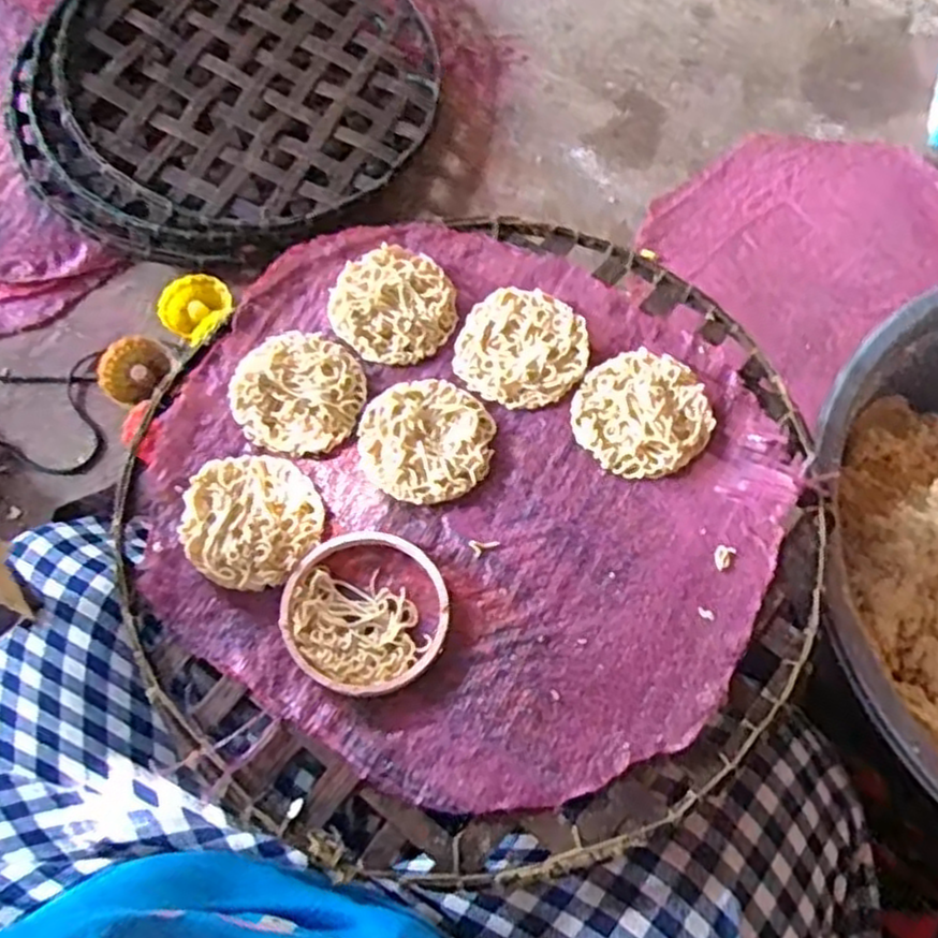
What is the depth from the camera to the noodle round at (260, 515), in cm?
45.7
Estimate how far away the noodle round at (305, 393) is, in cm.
48.3
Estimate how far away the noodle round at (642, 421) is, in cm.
47.7
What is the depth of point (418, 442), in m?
0.471
